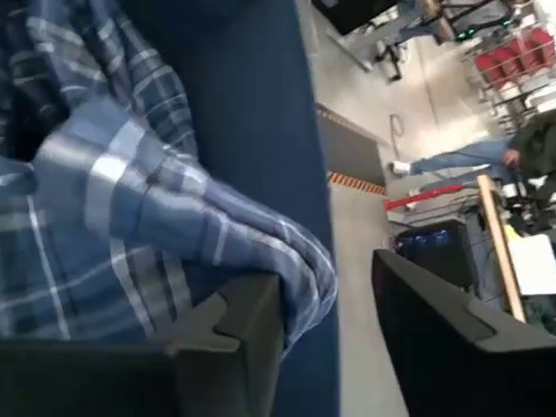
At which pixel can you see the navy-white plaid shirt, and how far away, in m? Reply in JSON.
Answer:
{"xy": [143, 220], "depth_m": 0.092}

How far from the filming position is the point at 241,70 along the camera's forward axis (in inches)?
13.29

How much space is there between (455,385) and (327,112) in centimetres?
216.3

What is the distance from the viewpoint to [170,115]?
0.999 ft

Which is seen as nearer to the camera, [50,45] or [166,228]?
[166,228]

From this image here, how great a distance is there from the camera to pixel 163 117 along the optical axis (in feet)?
0.989

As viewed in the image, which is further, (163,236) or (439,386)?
(163,236)

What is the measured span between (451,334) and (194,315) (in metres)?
0.044

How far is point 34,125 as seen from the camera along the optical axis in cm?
26.0

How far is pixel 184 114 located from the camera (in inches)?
12.37

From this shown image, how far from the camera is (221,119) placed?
1.111 feet

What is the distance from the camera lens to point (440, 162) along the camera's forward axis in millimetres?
2558

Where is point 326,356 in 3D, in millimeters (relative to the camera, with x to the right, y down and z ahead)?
(32, 98, 247)

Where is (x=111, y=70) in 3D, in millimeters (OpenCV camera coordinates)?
(-119, -99, 272)

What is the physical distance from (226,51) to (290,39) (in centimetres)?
6.4

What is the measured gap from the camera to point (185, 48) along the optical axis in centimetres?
35.5

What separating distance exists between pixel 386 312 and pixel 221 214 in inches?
1.86

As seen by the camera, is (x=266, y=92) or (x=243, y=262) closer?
(x=243, y=262)
